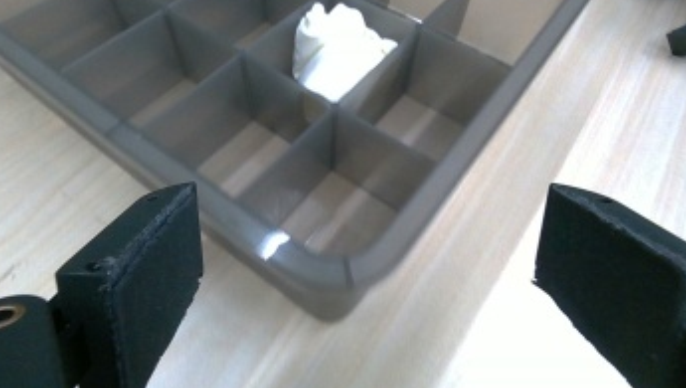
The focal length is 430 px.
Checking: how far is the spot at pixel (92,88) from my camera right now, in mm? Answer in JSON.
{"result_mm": 221}
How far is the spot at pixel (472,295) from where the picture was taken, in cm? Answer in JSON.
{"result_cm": 20.4}
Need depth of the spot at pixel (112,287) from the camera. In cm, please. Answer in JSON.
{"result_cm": 6.2}
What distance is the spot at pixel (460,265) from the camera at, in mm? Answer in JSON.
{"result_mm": 212}
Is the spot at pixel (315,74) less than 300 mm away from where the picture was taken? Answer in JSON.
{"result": true}
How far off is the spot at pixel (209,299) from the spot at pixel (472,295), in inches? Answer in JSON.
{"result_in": 4.8}
